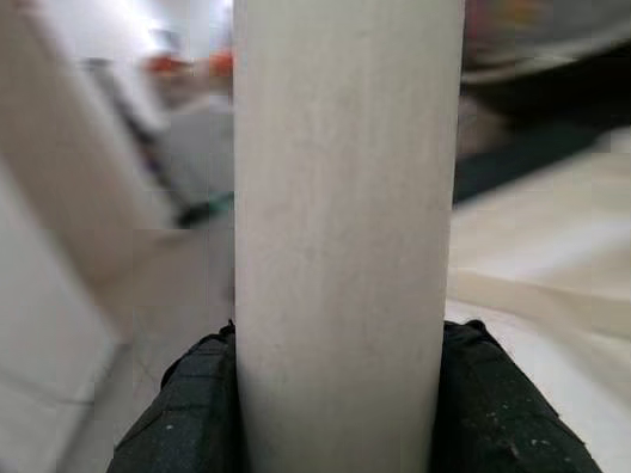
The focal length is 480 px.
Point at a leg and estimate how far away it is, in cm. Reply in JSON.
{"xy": [347, 274], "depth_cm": 6.5}
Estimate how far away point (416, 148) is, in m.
0.065
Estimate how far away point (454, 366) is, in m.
0.075
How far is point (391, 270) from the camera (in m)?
0.066
